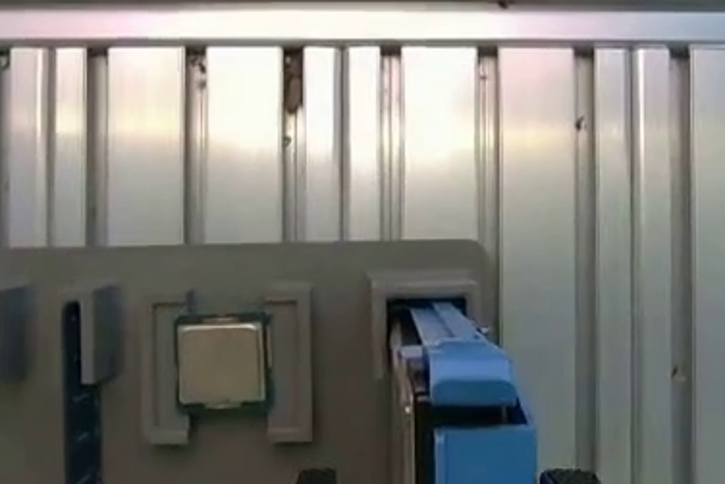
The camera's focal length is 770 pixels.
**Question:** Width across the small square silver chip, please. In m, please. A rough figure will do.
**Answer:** 0.03

